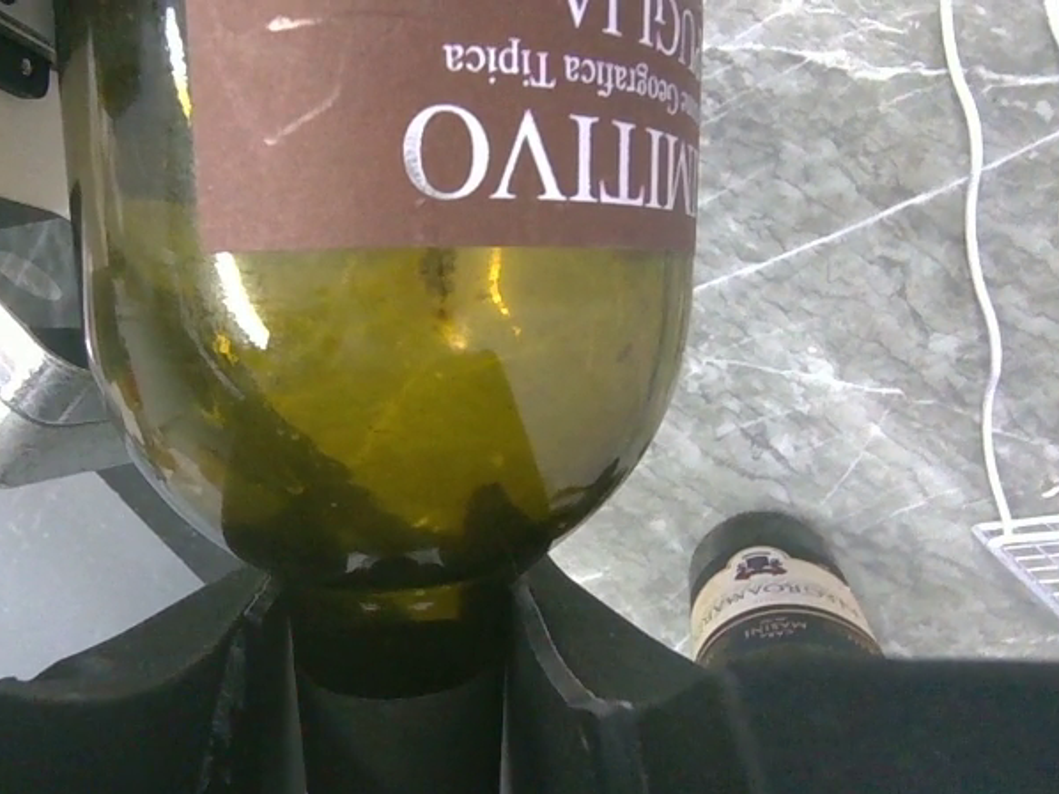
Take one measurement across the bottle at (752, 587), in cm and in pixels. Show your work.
Actual size: about 6.5 cm
Edges: (692, 592), (845, 581)
Size in the image = sqrt((845 - 692)^2 + (592 - 581)^2) = 153 px
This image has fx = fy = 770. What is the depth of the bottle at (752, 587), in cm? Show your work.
Depth = focal length * actual size / size in the image = 770 * 6.5 / 153 = 32.7 cm
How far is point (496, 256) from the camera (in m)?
0.077
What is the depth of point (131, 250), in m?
0.082
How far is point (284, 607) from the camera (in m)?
0.100
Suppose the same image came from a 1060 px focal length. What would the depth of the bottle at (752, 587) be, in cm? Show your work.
Depth = focal length * actual size / size in the image = 1060 * 6.5 / 153 = 45.0 cm
